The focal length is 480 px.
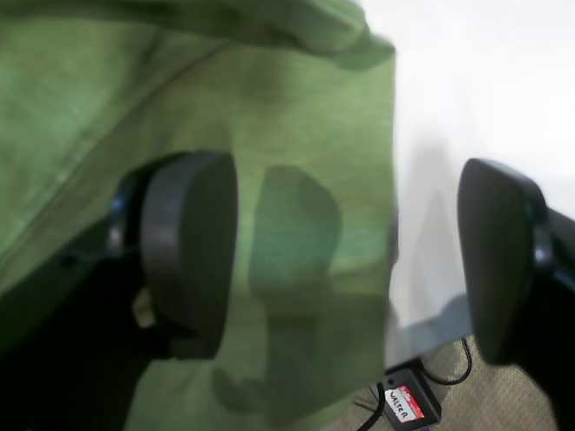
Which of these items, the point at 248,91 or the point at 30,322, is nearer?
the point at 30,322

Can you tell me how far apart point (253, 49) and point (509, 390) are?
888 millimetres

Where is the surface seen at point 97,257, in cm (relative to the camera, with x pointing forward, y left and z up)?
(8.0, 3.0, -0.7)

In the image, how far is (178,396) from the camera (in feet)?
0.546

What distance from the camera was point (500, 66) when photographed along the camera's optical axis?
116mm

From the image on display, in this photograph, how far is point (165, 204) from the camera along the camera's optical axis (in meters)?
0.083

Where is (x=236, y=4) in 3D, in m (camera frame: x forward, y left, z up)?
(0.124, 0.012, 0.053)

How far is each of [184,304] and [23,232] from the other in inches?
4.15

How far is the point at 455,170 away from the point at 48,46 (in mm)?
121

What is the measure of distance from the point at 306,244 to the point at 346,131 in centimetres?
3.5

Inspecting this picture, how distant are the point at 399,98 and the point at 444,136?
16 mm

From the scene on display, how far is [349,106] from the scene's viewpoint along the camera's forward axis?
0.129 metres

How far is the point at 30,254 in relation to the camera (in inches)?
6.67

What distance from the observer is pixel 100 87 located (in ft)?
0.474

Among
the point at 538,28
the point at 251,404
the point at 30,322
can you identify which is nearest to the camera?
the point at 30,322

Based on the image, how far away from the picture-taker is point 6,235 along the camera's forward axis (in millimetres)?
168

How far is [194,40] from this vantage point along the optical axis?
0.136m

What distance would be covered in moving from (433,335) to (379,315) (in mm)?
17

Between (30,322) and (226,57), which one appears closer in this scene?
(30,322)

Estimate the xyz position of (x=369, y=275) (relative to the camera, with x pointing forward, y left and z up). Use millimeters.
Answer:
(138, -24, -18)

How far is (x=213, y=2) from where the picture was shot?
0.414 feet

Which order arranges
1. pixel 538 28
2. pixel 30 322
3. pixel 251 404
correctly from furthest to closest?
1. pixel 251 404
2. pixel 538 28
3. pixel 30 322
